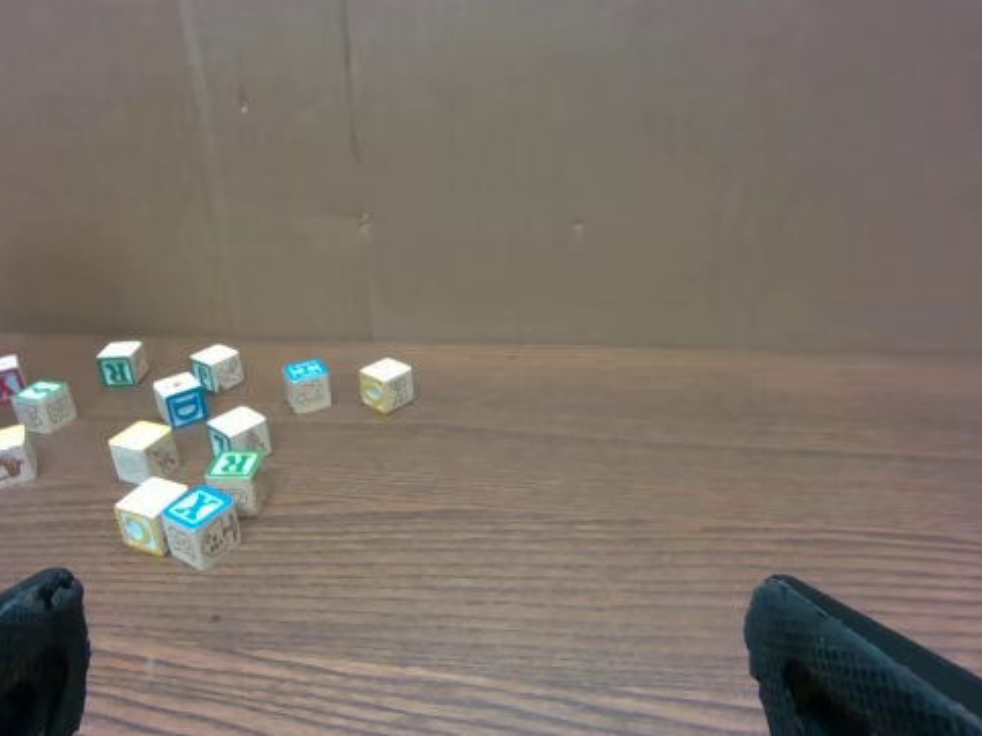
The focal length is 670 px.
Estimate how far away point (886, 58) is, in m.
0.491
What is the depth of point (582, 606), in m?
0.337
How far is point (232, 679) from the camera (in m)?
0.304
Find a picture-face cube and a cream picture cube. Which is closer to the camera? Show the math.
Picture-face cube: at (203, 534), depth ≈ 36.2 cm
Cream picture cube: at (144, 450), depth ≈ 43.4 cm
Compare the depths: 36.2 < 43.4
Closer: picture-face cube
